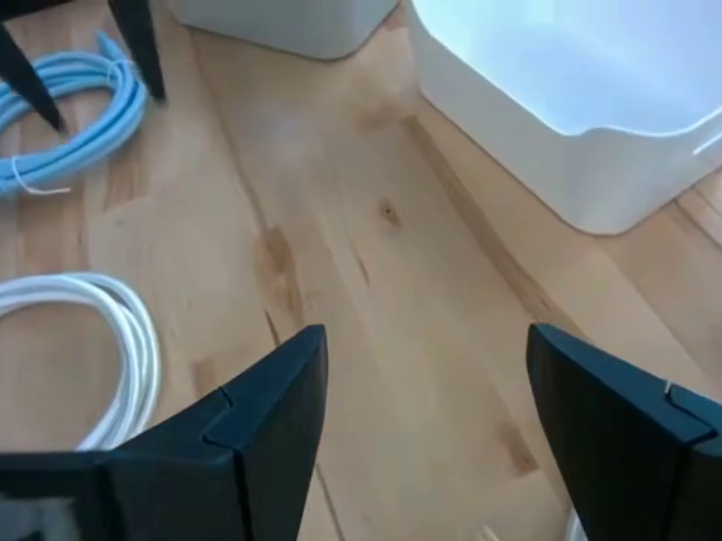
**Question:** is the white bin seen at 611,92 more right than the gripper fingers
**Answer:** yes

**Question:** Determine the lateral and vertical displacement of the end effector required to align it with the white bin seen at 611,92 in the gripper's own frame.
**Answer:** It's 0.131 meters to the right and 0.051 meters up.

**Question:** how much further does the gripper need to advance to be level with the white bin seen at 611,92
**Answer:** Close to 0.242 meters.

